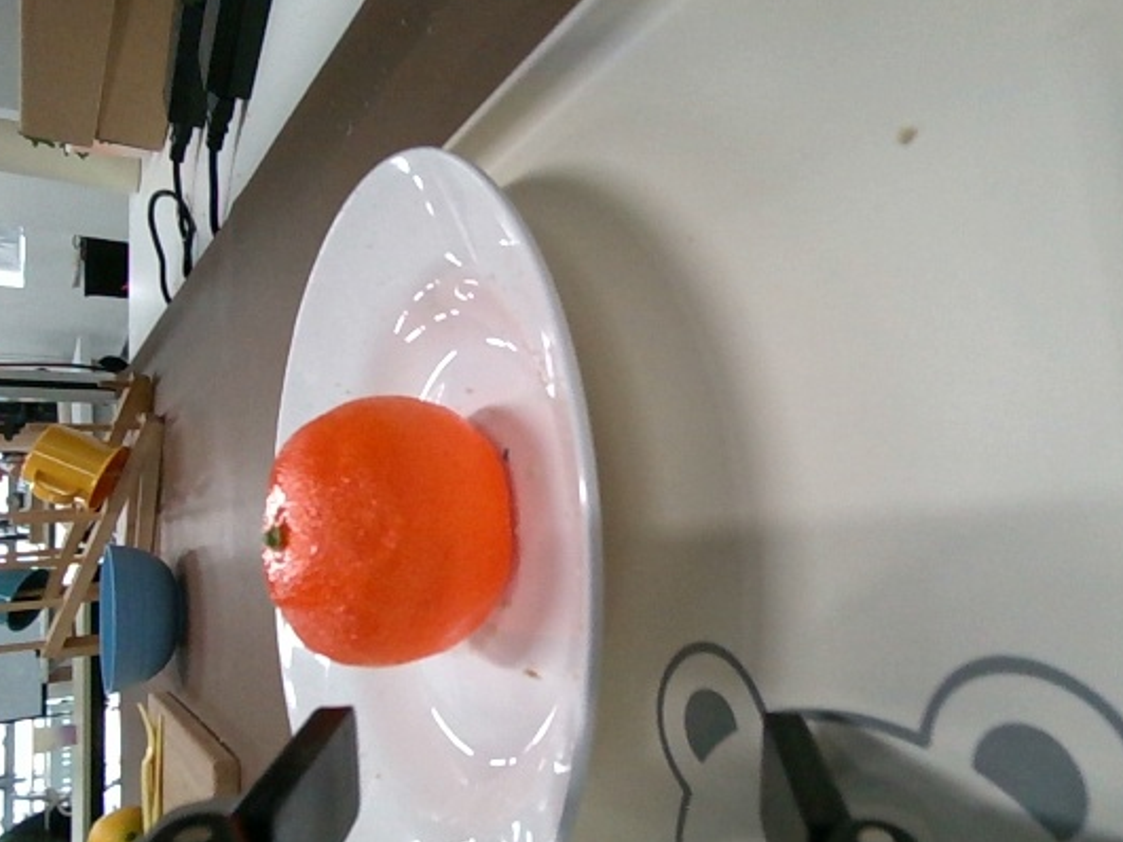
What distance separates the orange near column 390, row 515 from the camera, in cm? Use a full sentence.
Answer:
The orange near column 390, row 515 is at a depth of 19.8 centimeters.
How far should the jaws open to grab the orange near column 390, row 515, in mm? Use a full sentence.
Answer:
Width-wise, the orange near column 390, row 515 comes in at 63 millimeters.
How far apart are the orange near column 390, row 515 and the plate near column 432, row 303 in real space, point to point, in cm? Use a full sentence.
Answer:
The distance from the orange near column 390, row 515 to the plate near column 432, row 303 is 8.9 centimeters.
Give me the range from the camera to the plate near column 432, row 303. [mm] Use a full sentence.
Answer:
The plate near column 432, row 303 sits 261 millimeters from the camera.
